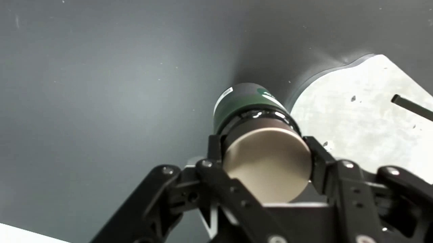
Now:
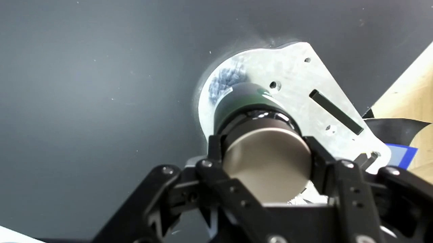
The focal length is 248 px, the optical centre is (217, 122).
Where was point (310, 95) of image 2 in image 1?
[392, 100]
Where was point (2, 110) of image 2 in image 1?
[126, 163]
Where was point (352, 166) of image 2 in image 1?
on the gripper
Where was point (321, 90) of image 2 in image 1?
[402, 94]
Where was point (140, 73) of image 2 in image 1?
hidden
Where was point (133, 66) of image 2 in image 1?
hidden
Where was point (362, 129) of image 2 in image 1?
out of view
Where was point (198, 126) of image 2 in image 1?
hidden
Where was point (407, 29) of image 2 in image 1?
out of view
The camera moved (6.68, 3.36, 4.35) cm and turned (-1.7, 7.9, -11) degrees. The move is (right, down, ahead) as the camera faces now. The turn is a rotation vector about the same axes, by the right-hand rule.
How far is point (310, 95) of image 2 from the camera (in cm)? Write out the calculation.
In image 1: (392, 100)
Lens distortion: small
Without the rotation = (392, 100) rotated by (1.7, -7.9, 11) degrees = (347, 123)
Disparity in x = 347 - 310 = 37 px
Pixels from centre = 347 - 217 = 130 px
Depth = (focal length × move right - pixels from centre × move ahead) / disparity = (248 × 6.68 - 130 × 4.35) / 37 = (1656.64 - 565.5) / 37 = 1091.14 / 37 = 29.5 cm
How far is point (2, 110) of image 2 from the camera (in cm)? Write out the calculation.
In image 1: (126, 163)
Lens distortion: small
Without the rotation = (126, 163) rotated by (1.7, -7.9, 11) degrees = (79, 135)
Disparity in x = 79 - 2 = 77 px
Pixels from centre = 79 - 217 = -138 px
Depth = (focal length × move right - pixels from centre × move ahead) / disparity = (248 × 6.68 - (-138) × 4.35) / 77 = (1656.64 - (-600.3)) / 77 = 2256.94 / 77 = 29.3 cm
